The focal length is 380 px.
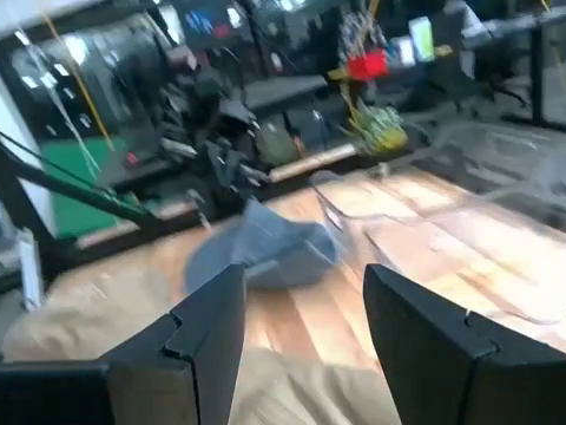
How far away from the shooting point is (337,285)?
0.476m

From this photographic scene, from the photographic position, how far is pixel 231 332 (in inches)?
3.34

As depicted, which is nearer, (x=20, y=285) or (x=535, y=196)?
(x=535, y=196)

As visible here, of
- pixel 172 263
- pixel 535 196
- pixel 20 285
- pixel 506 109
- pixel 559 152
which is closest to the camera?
pixel 559 152

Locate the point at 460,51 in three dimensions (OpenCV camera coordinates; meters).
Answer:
(1.160, -1.054, 2.524)

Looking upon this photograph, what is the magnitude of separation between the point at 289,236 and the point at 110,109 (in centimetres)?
347.2

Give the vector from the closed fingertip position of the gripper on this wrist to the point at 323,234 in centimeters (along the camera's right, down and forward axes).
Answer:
(4.9, 1.2, 43.4)

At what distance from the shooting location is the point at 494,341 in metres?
0.064

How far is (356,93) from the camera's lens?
269.9 centimetres

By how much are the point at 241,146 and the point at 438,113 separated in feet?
12.280

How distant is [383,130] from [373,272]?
2.177ft

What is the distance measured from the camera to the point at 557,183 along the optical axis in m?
0.439

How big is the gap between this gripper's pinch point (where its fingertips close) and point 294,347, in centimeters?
31.3

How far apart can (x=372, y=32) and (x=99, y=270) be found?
8.652 ft

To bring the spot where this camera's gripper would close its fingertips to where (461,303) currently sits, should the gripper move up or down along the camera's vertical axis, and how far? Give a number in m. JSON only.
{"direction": "down", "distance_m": 0.074}

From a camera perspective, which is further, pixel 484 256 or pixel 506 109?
pixel 506 109

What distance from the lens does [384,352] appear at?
9.2 centimetres

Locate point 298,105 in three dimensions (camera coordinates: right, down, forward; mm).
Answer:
(49, -334, 1203)

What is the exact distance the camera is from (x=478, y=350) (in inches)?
2.41

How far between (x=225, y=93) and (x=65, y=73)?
3435mm

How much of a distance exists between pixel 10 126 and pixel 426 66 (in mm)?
3314

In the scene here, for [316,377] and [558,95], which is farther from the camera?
[558,95]

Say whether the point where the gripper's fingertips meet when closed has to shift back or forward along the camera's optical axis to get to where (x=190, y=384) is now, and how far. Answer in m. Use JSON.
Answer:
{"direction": "back", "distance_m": 0.053}

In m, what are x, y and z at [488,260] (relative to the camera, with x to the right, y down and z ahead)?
(0.233, 0.054, 0.439)

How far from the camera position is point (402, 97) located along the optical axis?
146.84 inches

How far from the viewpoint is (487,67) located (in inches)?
135.60

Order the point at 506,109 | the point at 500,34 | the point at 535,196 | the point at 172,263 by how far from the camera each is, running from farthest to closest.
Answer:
the point at 506,109 > the point at 500,34 > the point at 172,263 > the point at 535,196
